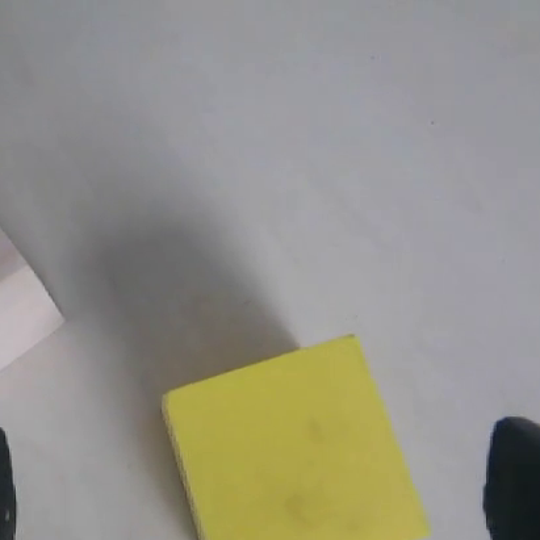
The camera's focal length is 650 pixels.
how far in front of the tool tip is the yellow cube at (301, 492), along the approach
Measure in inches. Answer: Estimated 1.8 inches.
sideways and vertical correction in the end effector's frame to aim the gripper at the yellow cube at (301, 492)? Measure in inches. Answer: It's 0.6 inches to the right and 1.6 inches down in the gripper's frame.
